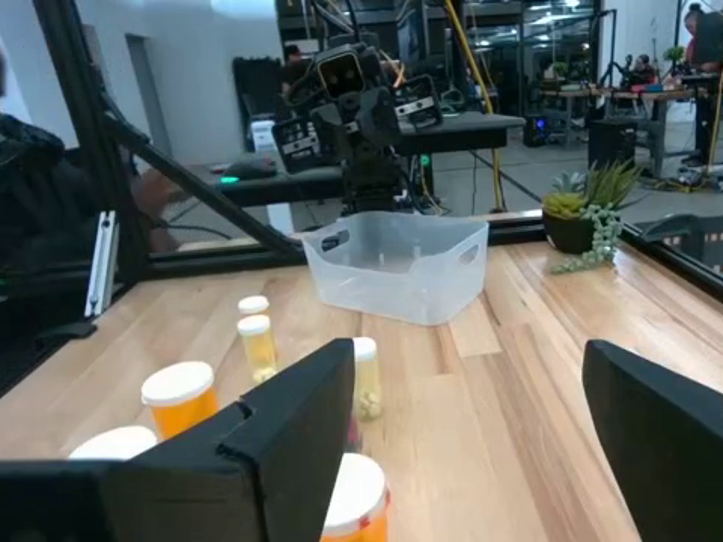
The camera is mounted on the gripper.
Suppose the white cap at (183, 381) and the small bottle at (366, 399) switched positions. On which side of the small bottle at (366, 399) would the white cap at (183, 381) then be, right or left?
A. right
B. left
A.
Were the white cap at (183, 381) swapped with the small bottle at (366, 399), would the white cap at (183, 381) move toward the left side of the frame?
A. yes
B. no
B.
